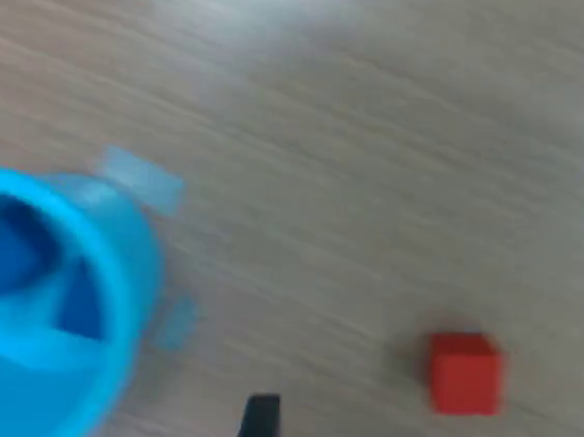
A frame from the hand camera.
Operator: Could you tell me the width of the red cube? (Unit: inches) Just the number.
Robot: 1.1
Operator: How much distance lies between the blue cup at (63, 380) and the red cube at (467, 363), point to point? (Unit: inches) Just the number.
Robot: 6.1
